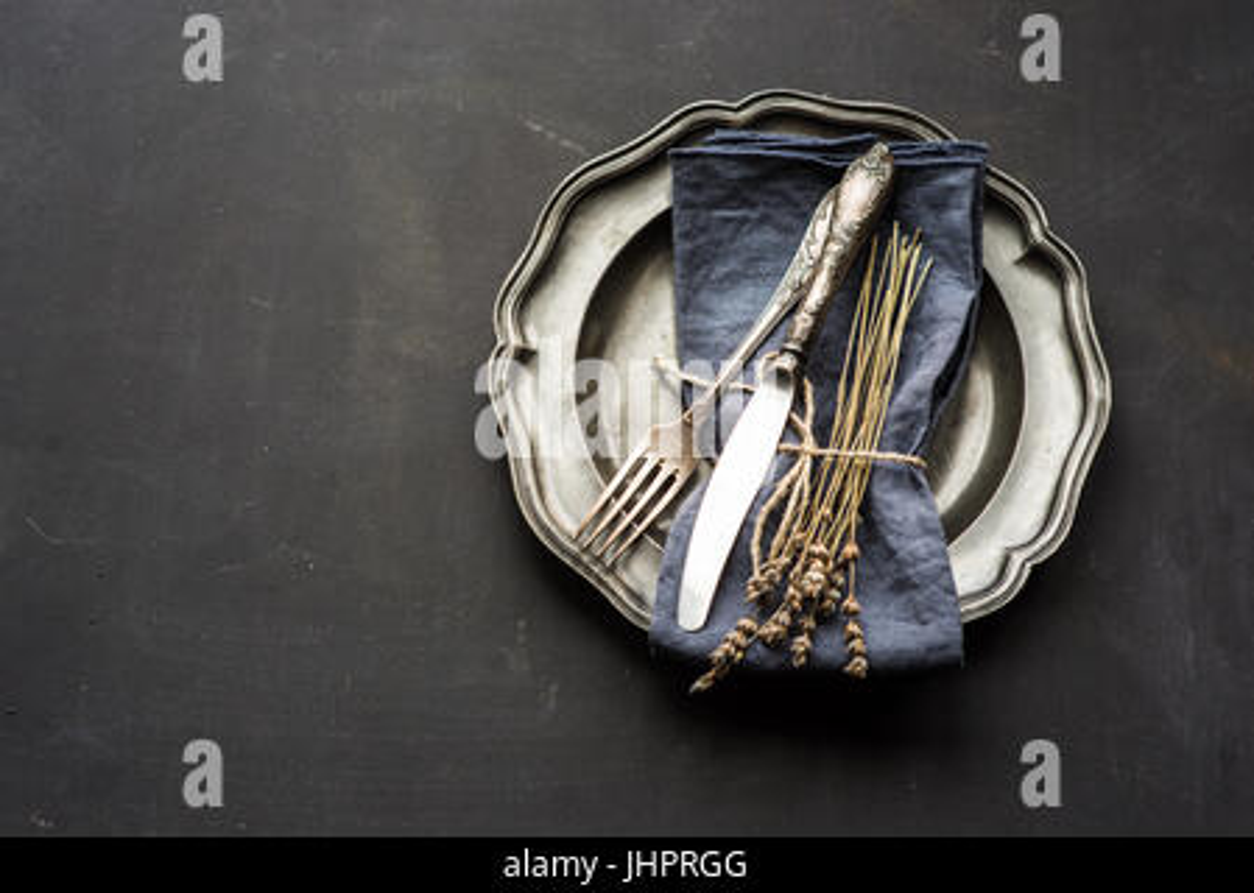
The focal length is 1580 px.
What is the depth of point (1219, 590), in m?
0.698
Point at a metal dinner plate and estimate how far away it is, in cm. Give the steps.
Pixel: (635, 319)
Edges: (495, 313), (1110, 403)
Size in pixels = √((1110 − 495)² + (403 − 313)²) = 622 px
Actual size ≈ 26.9 cm
Depth = focal length × actual size / size in pixels = 1580 × 26.9 / 622 = 68.3 cm
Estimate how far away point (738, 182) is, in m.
0.684
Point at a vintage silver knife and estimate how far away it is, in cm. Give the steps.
Pixel: (775, 389)
Edges: (680, 623), (881, 143)
Size in pixels = √((881 − 680)² + (623 − 143)²) = 520 px
Actual size ≈ 21.8 cm
Depth = focal length × actual size / size in pixels = 1580 × 21.8 / 520 = 66.2 cm
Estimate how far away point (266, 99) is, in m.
0.740
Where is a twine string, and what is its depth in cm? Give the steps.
Pixel: (800, 425)
Edges: (654, 364), (925, 467)
Size in pixels = √((925 − 654)² + (467 − 364)²) = 290 px
Actual size ≈ 12.1 cm
Depth = focal length × actual size / size in pixels = 1580 × 12.1 / 290 = 65.9 cm
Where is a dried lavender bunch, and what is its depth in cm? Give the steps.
Pixel: (828, 484)
Edges: (710, 685), (917, 233)
Size in pixels = √((917 − 710)² + (685 − 233)²) = 497 px
Actual size ≈ 20.6 cm
Depth = focal length × actual size / size in pixels = 1580 × 20.6 / 497 = 65.5 cm
